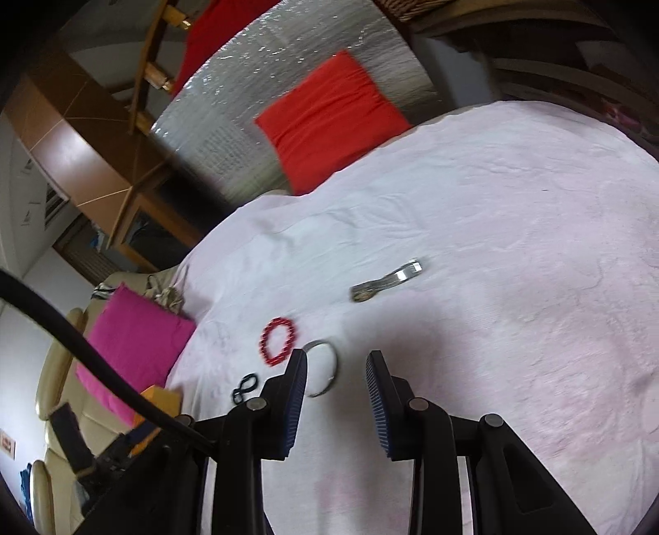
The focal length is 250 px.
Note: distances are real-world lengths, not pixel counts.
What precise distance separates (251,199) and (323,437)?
3.369 ft

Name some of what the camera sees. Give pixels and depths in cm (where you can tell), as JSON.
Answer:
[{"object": "red bracelet", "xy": [278, 340]}, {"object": "clip", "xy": [387, 281], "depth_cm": 25.3}, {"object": "hair tie", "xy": [244, 386]}, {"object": "bangle", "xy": [323, 372]}]

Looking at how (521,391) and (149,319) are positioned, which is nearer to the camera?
(521,391)

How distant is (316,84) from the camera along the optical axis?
601mm

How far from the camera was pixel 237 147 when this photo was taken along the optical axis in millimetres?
827

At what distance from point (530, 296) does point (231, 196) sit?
1114 mm

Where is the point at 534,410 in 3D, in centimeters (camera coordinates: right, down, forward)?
(13.3, 8.0, 11.3)

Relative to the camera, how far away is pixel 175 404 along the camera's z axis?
0.386 metres

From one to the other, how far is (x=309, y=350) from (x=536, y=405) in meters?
0.226

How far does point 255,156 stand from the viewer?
864 mm

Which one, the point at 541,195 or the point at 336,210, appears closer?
the point at 541,195

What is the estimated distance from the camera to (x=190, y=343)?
55.6 cm

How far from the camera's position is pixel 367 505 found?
0.139m

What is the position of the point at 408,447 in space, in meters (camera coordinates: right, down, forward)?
(0.023, 0.048, 0.064)

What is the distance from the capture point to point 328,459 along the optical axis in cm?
18.4

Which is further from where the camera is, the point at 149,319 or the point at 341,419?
the point at 149,319

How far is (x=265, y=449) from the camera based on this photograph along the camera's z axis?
0.208 ft

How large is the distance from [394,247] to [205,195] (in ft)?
3.316
